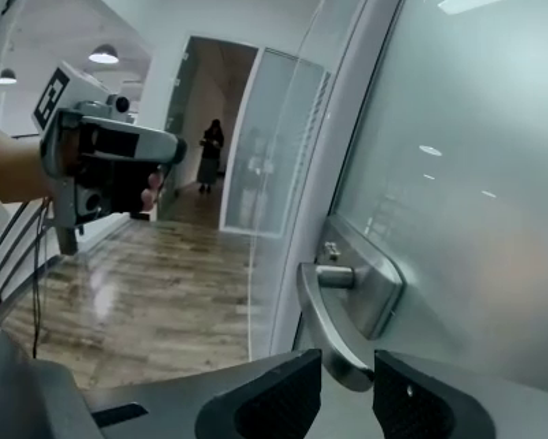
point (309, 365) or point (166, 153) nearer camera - Point (309, 365).
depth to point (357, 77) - 219 millimeters.
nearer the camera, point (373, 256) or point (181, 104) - Point (373, 256).
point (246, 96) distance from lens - 2274 millimeters.
